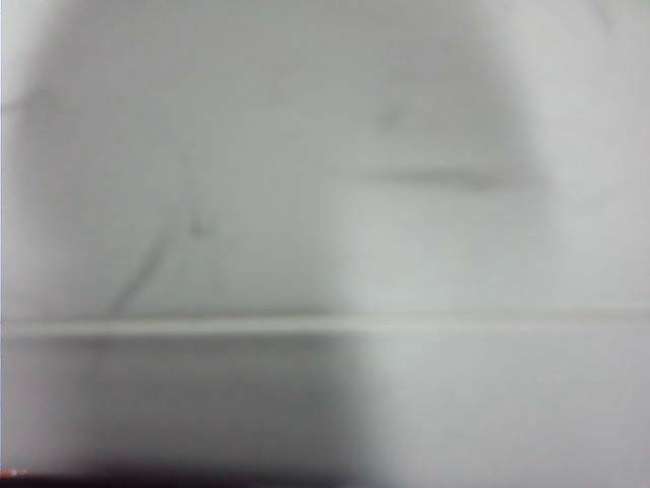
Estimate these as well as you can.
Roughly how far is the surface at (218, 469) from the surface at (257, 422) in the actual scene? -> Around 0.023 m
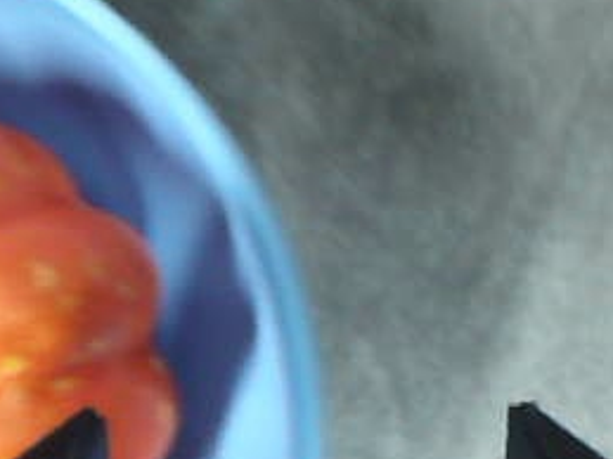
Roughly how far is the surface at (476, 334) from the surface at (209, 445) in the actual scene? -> Around 0.047 m
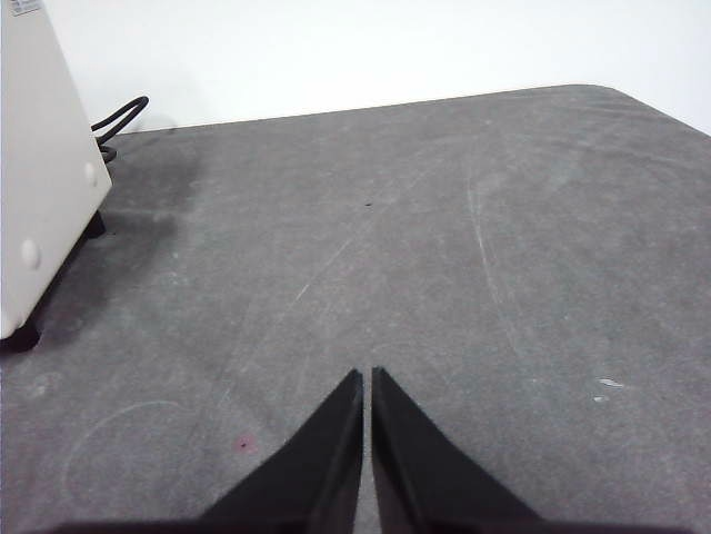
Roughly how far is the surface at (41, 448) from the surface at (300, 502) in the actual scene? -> Around 0.249 m
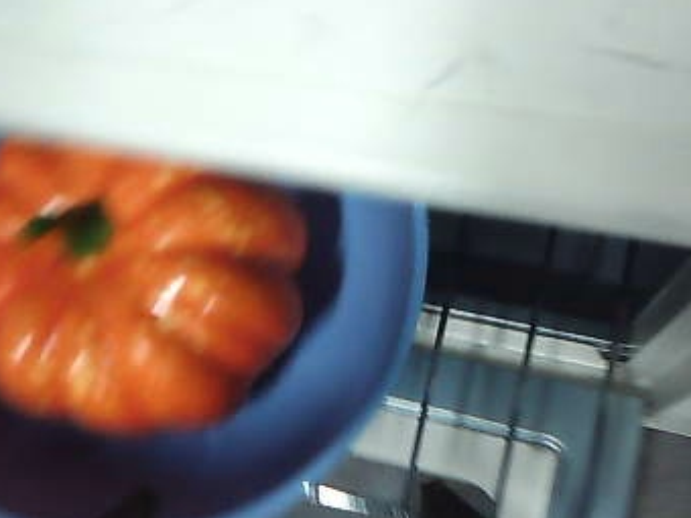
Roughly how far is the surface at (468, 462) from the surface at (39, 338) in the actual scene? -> Around 0.140 m
